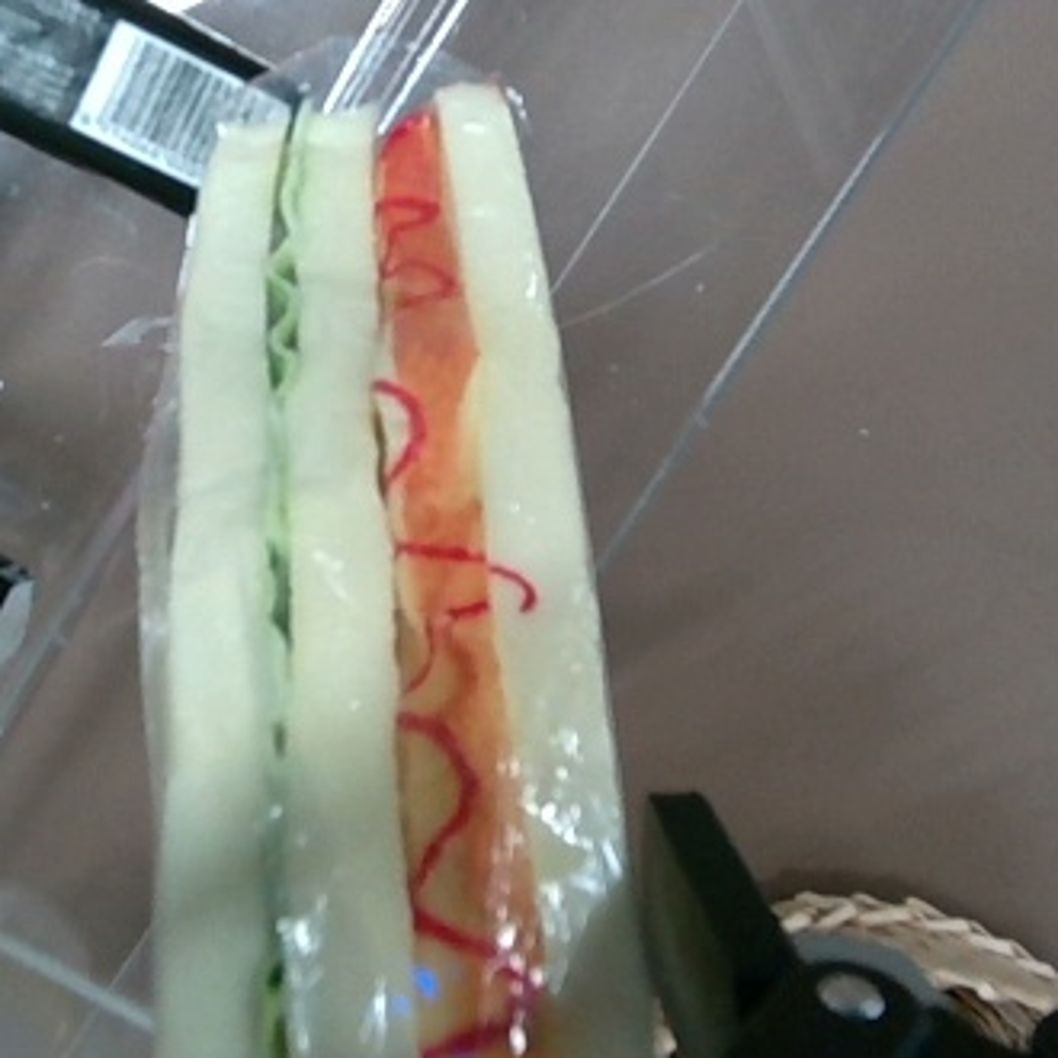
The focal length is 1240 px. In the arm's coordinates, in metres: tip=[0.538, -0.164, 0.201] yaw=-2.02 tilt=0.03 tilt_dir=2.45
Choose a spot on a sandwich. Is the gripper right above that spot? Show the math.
Sandwich: at (370, 642)
Going straight down, the gripper lands at: (292, 807)
Offset right in the image ≈ 0.010 m
Offset up in the image ≈ 0.025 m
Image right, in the arm's axes = (cos(yaw), sin(yaw)) = (cos(-2.02), sin(-2.02)) = (-0.434, -0.901)
Image up, in the arm's axes = (-sin(yaw), cos(yaw)) = (0.901, -0.434)
Move = offset right * image right + offset up * image up = 0.010 * (-0.434, -0.901) + 0.025 * (0.901, -0.434) = (0.018, -0.020) m
Goal = tip + move = (0.538, -0.164) + (0.018, -0.020) = (0.556, -0.184) m
Length of the move = sqrt(0.018^2 + (-0.020)^2) = 0.027 m
Lined up (within 0.02 m)? 0.027 >= 0.02, so no
